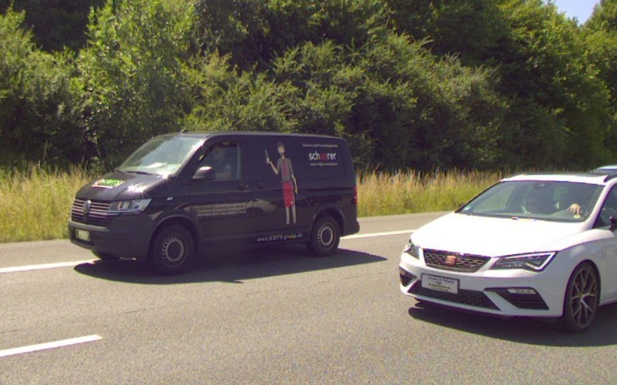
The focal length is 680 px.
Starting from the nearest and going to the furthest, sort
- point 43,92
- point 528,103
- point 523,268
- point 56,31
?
point 523,268, point 43,92, point 56,31, point 528,103

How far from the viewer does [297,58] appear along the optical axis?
26579mm

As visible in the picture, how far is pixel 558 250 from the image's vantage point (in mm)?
6405

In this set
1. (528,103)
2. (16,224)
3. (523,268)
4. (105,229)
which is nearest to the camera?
(523,268)

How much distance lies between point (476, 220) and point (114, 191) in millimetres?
4566

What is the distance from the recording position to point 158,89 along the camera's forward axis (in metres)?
17.9

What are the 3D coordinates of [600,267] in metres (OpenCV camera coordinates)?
(2.72, 0.67, 6.87)

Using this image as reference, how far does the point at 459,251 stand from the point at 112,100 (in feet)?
51.2

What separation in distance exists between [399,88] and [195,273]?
18.0 metres

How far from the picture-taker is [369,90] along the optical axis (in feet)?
84.4

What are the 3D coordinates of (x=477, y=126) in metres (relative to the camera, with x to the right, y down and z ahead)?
(7.28, -2.81, 30.96)

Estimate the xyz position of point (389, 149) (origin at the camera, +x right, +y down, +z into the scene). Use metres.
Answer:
(3.01, -1.58, 26.30)

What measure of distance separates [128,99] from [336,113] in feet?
28.7

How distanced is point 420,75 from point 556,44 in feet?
43.6

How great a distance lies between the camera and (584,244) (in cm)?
657

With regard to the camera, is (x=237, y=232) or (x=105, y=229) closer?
(x=105, y=229)

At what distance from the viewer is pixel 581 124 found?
130 ft

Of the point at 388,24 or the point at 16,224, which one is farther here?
the point at 388,24

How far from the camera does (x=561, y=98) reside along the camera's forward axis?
1482 inches

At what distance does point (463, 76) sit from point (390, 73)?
4044 mm

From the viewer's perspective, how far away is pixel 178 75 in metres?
18.6

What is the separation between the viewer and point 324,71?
81.1ft

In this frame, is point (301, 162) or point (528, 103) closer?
point (301, 162)
